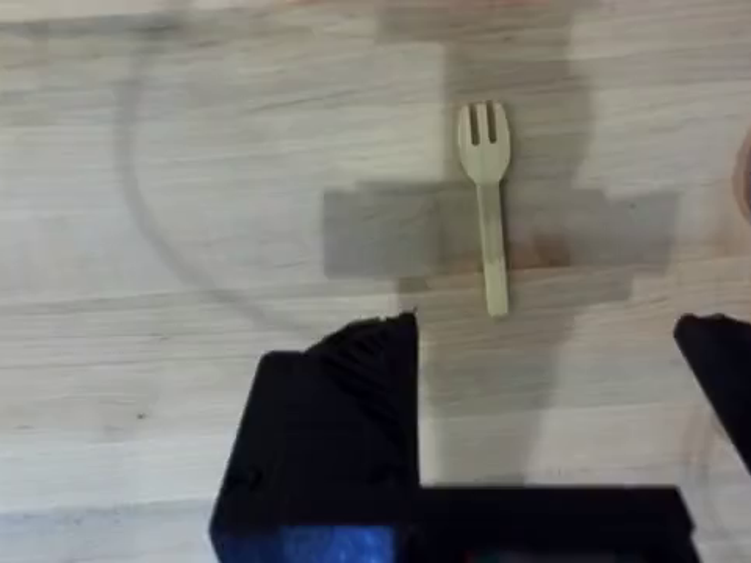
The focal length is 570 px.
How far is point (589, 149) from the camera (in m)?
0.29
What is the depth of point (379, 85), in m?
0.27
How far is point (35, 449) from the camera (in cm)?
33.4
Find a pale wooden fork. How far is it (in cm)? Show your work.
Location: (484, 132)
Edges: (481, 104), (497, 316)
Size in pixels = √((497 − 481)² + (316 − 104)²) = 213 px
Actual size ≈ 11.1 cm
Depth = focal length × actual size ÷ size in pixels = 570 × 11.1 ÷ 213 = 29.7 cm
